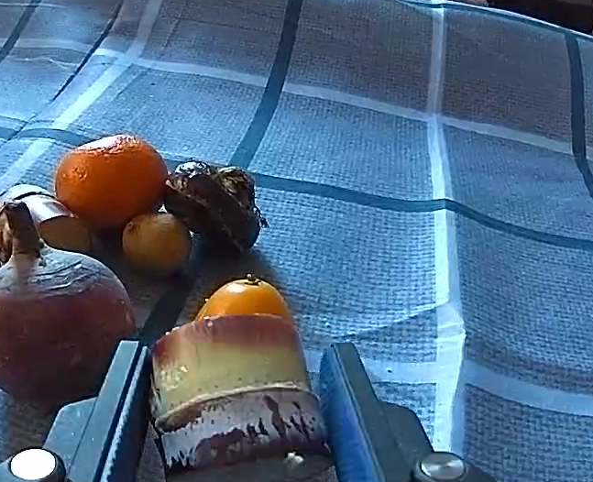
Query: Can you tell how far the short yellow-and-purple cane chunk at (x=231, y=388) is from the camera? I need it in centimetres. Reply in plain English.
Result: Estimated at 9.8 cm.
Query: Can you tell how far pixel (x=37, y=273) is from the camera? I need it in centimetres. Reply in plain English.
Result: Estimated at 14.8 cm.
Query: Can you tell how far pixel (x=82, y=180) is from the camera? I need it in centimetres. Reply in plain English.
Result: Estimated at 21.0 cm.
